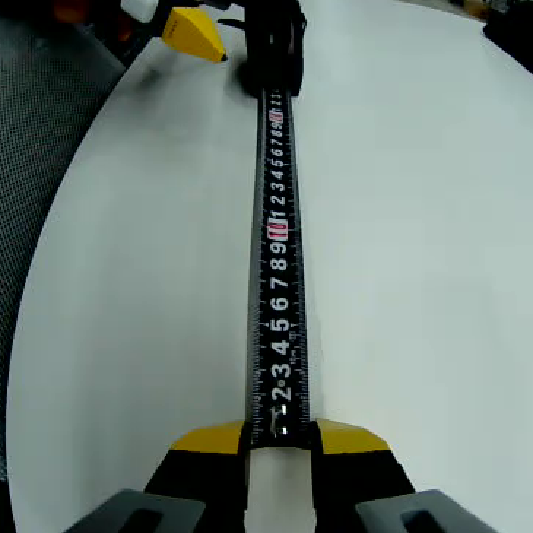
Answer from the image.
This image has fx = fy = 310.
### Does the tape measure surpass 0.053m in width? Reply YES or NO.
NO

